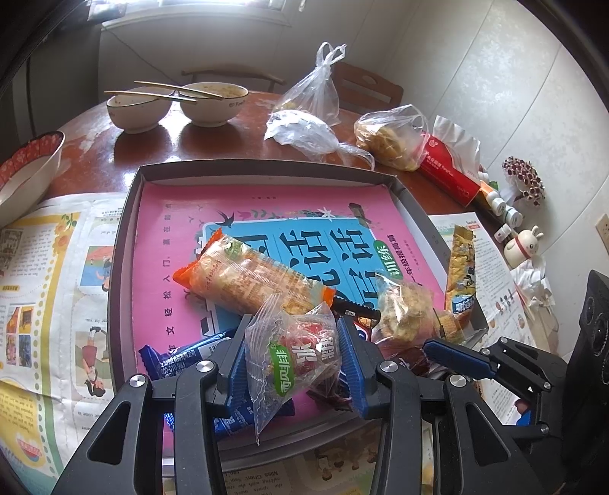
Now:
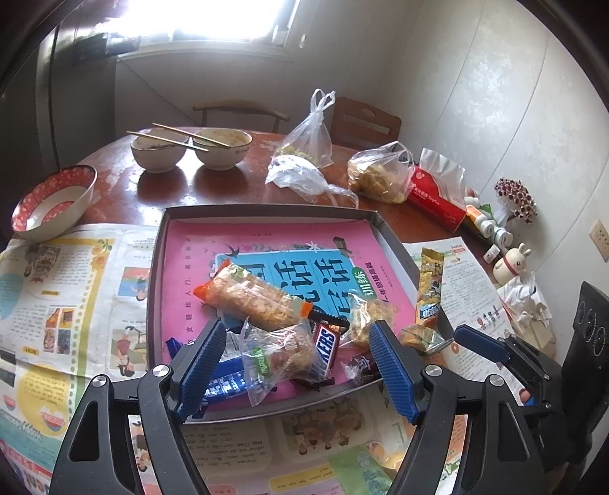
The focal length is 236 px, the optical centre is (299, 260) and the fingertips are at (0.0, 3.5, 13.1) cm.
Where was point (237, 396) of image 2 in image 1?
[242, 431]
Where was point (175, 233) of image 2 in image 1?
[151, 198]
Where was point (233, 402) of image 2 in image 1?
[238, 438]
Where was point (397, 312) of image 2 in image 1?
[433, 299]
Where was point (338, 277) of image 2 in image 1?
[359, 253]
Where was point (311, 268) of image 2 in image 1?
[326, 240]
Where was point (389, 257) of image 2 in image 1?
[413, 230]
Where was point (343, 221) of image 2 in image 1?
[358, 185]
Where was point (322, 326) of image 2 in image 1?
[350, 319]
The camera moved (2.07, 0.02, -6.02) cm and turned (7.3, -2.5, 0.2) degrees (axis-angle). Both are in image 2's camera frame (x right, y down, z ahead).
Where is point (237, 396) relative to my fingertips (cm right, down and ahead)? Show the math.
Same point in image 1: (242, 431)
Lens distortion: too large to triangulate
Depth by eye ≈ 15.2 cm
Right of the camera ≈ -4.7 cm
Down from the camera ≈ 10.2 cm
Offset = (right, down, depth) − fingertips = (-4.7, 10.2, 15.2) − (0.0, 3.5, 13.1) = (-4.7, 6.7, 2.1) cm
If I closed now, would that point be between the fingertips? no
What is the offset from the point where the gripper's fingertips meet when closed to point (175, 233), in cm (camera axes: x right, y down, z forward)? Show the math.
Same point in image 1: (151, 198)
Lens distortion: too large to triangulate
Depth by eye ≈ 24.3 cm
Right of the camera ≈ -14.4 cm
Down from the camera ≈ -3.1 cm
Offset = (right, down, depth) − fingertips = (-14.4, -3.1, 24.3) − (0.0, 3.5, 13.1) = (-14.4, -6.6, 11.2) cm
If I closed now, would that point be between the fingertips? no
